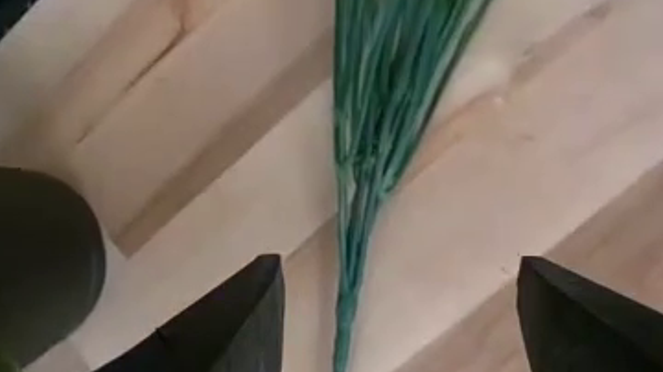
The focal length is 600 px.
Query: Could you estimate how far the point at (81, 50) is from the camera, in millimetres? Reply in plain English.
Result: The point at (81, 50) appears at a camera distance of 220 mm.
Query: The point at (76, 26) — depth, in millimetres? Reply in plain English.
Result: From where the picture was taken, the point at (76, 26) is about 220 mm away.
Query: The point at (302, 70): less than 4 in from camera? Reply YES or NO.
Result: NO
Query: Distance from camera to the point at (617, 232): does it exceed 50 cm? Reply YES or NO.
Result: NO
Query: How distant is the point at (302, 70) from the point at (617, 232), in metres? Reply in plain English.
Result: The distance from the point at (617, 232) to the point at (302, 70) is 0.114 m.
